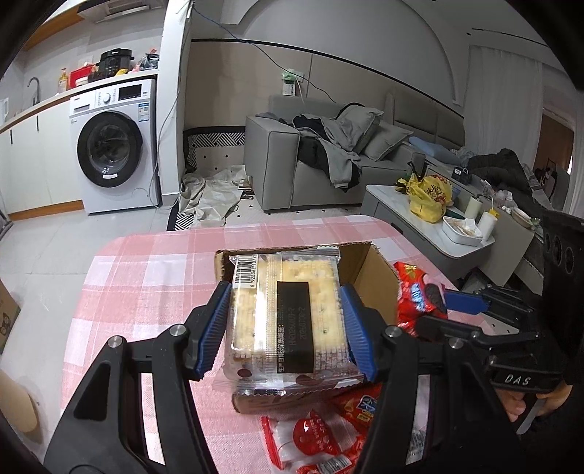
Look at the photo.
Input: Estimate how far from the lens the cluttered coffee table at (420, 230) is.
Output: 0.97 meters
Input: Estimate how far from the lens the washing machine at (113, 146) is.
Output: 1.24 meters
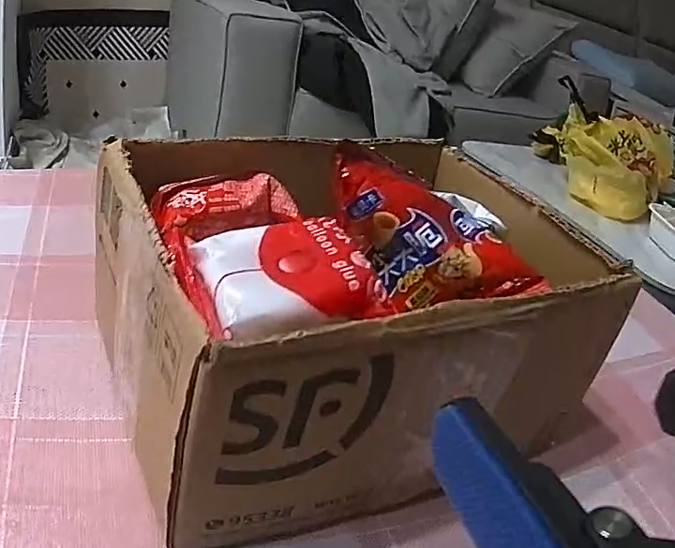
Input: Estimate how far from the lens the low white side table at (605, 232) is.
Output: 1.12 meters
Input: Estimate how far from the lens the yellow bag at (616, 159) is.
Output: 1.19 meters
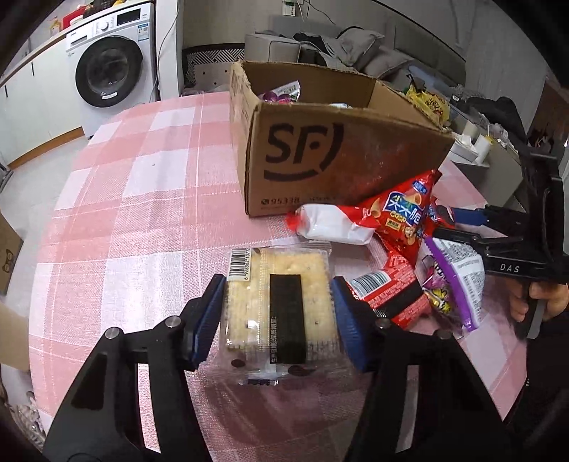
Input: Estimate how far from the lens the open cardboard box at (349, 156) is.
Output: 0.18 meters
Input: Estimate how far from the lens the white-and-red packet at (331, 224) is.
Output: 0.17 meters
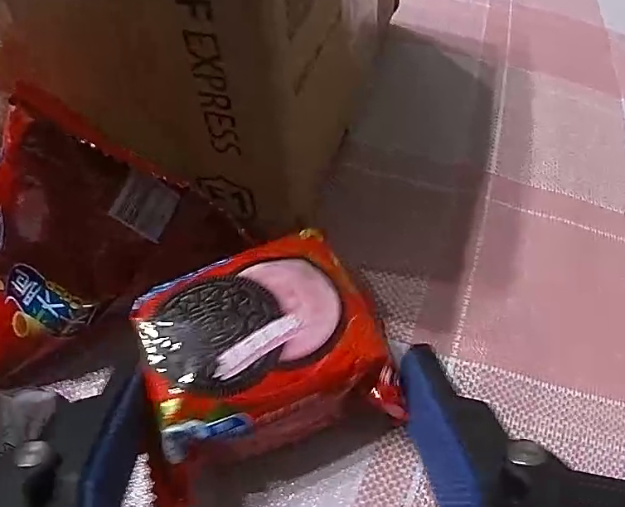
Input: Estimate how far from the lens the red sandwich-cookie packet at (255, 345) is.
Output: 0.12 meters
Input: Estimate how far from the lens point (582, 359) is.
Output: 0.15 meters
